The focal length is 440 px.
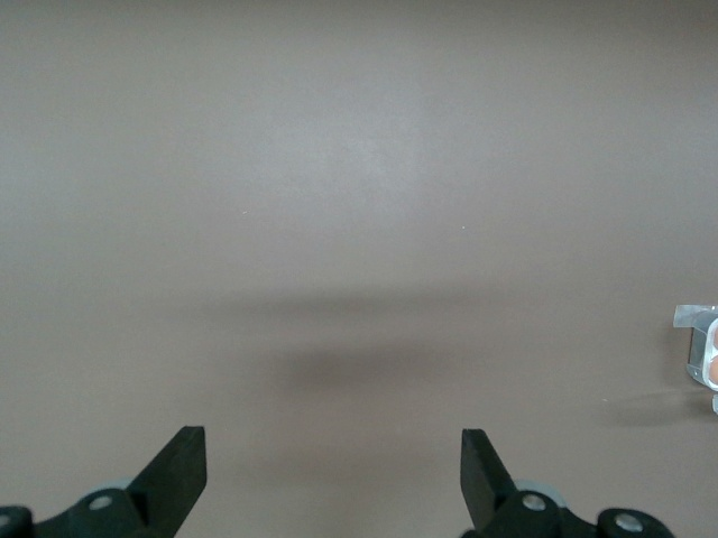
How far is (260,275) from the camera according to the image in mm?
553

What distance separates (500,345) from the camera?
1.880 ft

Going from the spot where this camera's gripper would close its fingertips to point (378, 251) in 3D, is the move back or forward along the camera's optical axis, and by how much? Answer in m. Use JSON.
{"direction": "forward", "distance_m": 0.389}

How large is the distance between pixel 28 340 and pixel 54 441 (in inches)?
5.52

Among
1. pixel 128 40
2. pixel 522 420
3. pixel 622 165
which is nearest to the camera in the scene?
pixel 128 40

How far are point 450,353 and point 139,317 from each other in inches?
15.98

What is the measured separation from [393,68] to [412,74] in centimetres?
2.4

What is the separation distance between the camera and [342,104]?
52.9cm

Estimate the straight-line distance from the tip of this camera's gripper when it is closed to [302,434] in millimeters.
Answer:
451

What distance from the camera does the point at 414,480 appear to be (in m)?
0.595

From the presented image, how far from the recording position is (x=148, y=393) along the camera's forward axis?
570mm

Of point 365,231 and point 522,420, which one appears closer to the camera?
point 365,231

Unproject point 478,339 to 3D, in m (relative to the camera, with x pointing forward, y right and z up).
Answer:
(0.571, 0.152, -0.086)

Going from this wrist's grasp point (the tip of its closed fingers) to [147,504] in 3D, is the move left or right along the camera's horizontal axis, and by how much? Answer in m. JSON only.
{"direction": "left", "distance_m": 0.046}

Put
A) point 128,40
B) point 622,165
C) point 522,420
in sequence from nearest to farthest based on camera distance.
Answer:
point 128,40, point 622,165, point 522,420

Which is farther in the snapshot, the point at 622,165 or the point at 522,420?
the point at 522,420

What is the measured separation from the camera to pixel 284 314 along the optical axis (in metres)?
0.561

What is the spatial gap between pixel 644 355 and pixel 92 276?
731 mm

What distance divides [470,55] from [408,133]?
119 millimetres

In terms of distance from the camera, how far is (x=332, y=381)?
22.58 inches

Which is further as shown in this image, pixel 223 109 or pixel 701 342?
pixel 701 342

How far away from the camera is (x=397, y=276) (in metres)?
0.558

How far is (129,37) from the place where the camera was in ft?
1.682

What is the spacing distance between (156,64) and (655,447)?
0.822 meters

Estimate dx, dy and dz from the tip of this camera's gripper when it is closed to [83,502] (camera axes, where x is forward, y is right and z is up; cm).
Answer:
(-6.0, -5.7, 0.7)

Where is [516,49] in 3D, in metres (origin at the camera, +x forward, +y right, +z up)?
(0.526, 0.188, 0.273)

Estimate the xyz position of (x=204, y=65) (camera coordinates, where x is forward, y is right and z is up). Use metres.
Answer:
(0.519, -0.190, 0.251)
